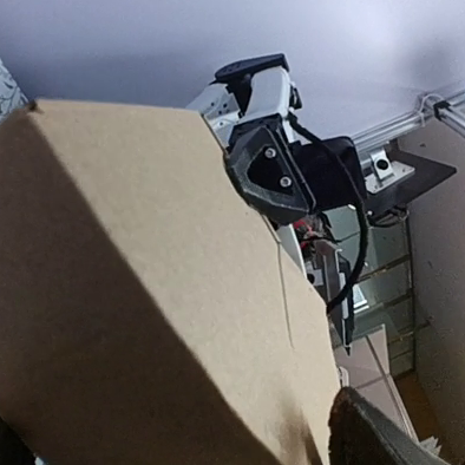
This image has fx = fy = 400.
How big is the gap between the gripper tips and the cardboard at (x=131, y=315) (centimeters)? Approximately 4.5 centimeters.
